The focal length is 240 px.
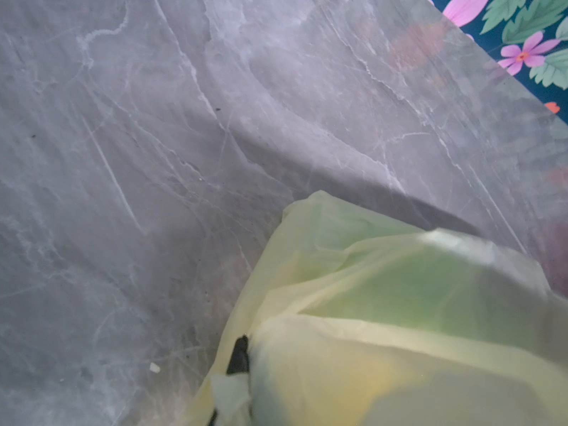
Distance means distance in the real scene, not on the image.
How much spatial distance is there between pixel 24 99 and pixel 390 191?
255mm

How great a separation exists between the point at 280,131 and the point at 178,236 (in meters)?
0.101

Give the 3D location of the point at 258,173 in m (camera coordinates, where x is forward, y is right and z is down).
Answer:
(0.162, -0.019, -0.025)

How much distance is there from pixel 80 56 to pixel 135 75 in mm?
28

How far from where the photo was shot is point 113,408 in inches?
4.08

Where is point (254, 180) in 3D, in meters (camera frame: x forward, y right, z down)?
(0.160, -0.021, -0.021)

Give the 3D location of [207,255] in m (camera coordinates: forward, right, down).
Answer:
(0.137, -0.046, 0.024)

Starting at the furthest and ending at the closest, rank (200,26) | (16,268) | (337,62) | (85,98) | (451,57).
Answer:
(451,57), (337,62), (200,26), (85,98), (16,268)

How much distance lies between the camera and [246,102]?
0.168 metres

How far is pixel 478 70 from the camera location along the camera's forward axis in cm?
34.0

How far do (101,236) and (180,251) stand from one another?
4.0 centimetres

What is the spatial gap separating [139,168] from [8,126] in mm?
61

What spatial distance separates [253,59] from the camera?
0.177 meters

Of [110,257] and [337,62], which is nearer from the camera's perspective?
[110,257]

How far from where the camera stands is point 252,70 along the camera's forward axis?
174mm

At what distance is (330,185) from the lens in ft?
0.628

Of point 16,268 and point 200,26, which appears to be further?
point 200,26

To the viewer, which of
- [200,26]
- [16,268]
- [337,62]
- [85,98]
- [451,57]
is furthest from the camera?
[451,57]

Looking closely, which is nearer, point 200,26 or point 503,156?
point 200,26

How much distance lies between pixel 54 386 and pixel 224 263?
0.094 meters

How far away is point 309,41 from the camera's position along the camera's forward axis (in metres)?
0.208

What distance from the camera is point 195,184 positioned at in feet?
0.460

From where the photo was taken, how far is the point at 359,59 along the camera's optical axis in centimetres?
23.4
